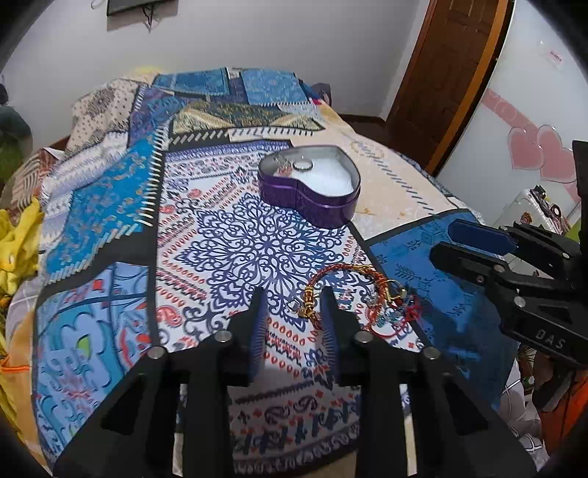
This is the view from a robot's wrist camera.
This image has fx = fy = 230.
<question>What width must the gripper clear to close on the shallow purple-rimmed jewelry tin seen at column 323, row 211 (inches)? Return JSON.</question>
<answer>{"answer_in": 3.6}</answer>
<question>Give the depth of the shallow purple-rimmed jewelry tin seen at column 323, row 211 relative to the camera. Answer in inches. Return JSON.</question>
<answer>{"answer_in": 7.5}</answer>
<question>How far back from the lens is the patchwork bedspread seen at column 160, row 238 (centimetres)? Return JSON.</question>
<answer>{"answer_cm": 15.4}</answer>
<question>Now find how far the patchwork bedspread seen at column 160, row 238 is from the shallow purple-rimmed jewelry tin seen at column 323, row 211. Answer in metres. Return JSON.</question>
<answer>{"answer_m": 0.135}</answer>
